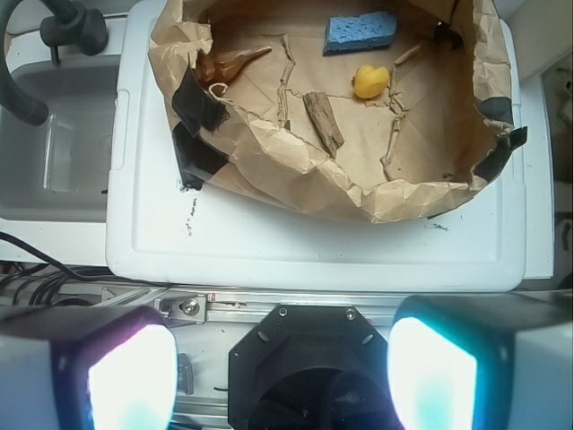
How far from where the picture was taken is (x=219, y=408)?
0.893 ft

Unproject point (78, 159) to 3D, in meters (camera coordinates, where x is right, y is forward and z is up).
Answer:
(-0.202, 0.297, 0.062)

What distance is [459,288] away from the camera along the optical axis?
0.27 meters

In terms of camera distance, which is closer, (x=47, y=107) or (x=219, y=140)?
(x=219, y=140)

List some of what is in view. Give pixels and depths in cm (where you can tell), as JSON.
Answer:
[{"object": "yellow duck", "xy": [371, 82], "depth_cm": 26.4}, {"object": "brown paper basin", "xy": [377, 202], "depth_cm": 16.8}, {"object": "white tray", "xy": [296, 246], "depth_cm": 27.9}, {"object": "metal rail", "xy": [207, 304], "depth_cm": 28.1}, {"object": "black base mount", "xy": [309, 358]}]

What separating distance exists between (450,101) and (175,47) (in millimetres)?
253

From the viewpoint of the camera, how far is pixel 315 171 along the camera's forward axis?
0.17 m

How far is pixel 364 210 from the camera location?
0.549 feet

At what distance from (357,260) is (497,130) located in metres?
0.15

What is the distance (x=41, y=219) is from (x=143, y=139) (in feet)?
0.45

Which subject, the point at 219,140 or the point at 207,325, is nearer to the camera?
the point at 219,140

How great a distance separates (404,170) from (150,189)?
24.6 cm

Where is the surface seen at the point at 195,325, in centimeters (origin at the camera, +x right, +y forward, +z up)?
(-7.3, 28.0, -10.2)

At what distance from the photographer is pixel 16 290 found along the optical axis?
0.29 metres

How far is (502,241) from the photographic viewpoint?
0.892ft

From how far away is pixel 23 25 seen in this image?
0.31m

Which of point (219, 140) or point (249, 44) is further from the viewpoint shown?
point (249, 44)

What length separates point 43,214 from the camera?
29.5 cm
